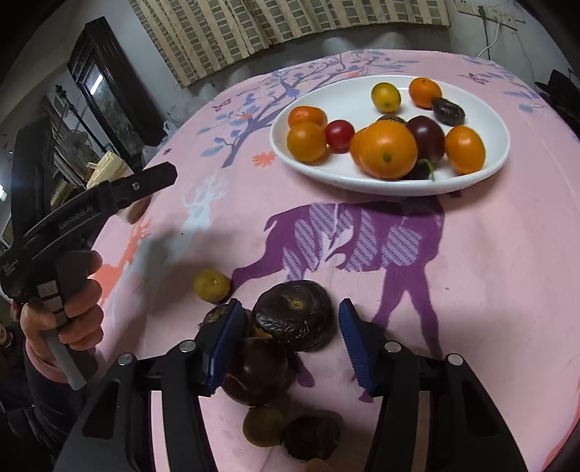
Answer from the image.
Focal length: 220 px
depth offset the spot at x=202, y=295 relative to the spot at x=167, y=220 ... -107 mm
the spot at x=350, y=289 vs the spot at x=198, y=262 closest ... the spot at x=350, y=289
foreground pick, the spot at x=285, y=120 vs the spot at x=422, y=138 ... the spot at x=422, y=138
